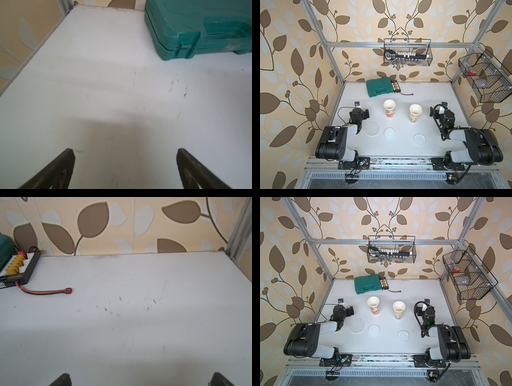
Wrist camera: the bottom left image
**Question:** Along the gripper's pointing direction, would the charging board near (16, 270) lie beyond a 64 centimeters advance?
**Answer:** no

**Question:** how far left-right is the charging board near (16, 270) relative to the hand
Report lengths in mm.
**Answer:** 307 millimeters left

